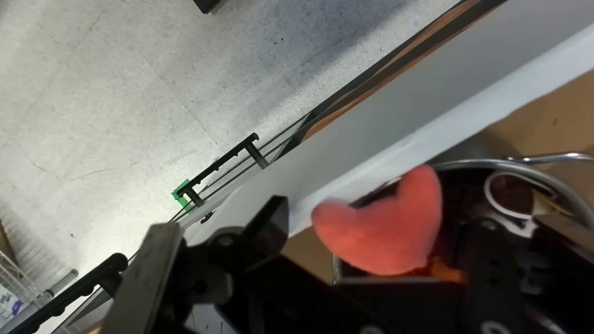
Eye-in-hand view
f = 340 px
Operator: What's the spatial distance between the red-pink toy located at [385, 227] and the surface at [39, 254] in cm? A rough figure will do.
Robot: 128 cm
Operator: What depth does the camera see the red-pink toy located at [385, 227] at in cm? A rough figure will do.
Robot: 13 cm
Operator: Please report the distance between the lens and the surface at [413, 186]. Use cm. A rough figure will do.
Robot: 14 cm
Operator: For this image, determine the depth of the surface at [14, 266]. Use cm. A rough figure will do.
Robot: 105 cm
Operator: how far the surface at [14, 266] from the surface at [346, 49]
Use cm. A rough figure will do.
Robot: 117 cm
Operator: Is the surface at [146, 26] less than 96 cm from the camera? True or false?
Robot: True
